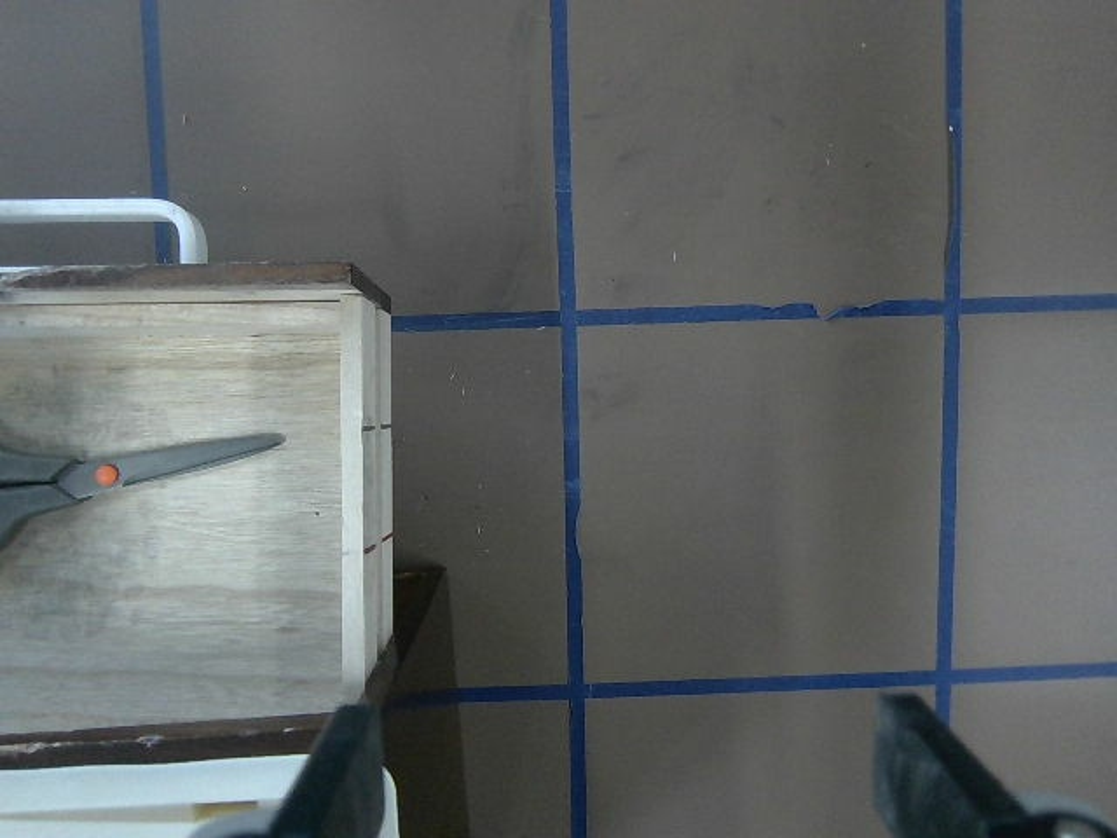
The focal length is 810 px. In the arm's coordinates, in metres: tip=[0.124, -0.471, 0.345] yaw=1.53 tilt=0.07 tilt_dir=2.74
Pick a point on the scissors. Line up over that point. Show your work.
Scissors: at (37, 484)
Spot straight below the gripper: (573, 492)
Error right in the picture: about -0.252 m
Error up in the picture: about 0.027 m
Picture right, in the arm's axes = (cos(yaw), sin(yaw)) = (cos(1.53), sin(1.53)) = (0.041, 0.999)
Picture up, in the arm's axes = (-sin(yaw), cos(yaw)) = (-0.999, 0.041)
Move = error right * picture right + error up * picture up = -0.252 * (0.041, 0.999) + 0.027 * (-0.999, 0.041) = (-0.037, -0.251) m
Goal = tip + move = (0.124, -0.471) + (-0.037, -0.251) = (0.087, -0.722) m
Length of the move = sqrt((-0.037)^2 + (-0.251)^2) = 0.254 m
Already lined up (within 0.02 m)? 0.254 >= 0.02, so no
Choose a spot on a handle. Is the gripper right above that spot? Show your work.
Handle: at (47, 210)
Spot straight below the gripper: (573, 492)
Error right in the picture: about -0.226 m
Error up in the picture: about 0.148 m
Picture right, in the arm's axes = (cos(yaw), sin(yaw)) = (cos(1.53), sin(1.53)) = (0.041, 0.999)
Picture up, in the arm's axes = (-sin(yaw), cos(yaw)) = (-0.999, 0.041)
Move = error right * picture right + error up * picture up = -0.226 * (0.041, 0.999) + 0.148 * (-0.999, 0.041) = (-0.157, -0.220) m
Goal = tip + move = (0.124, -0.471) + (-0.157, -0.220) = (-0.033, -0.691) m
Length of the move = sqrt((-0.157)^2 + (-0.220)^2) = 0.270 m
Lined up (within 0.02 m)? 0.270 >= 0.02, so no
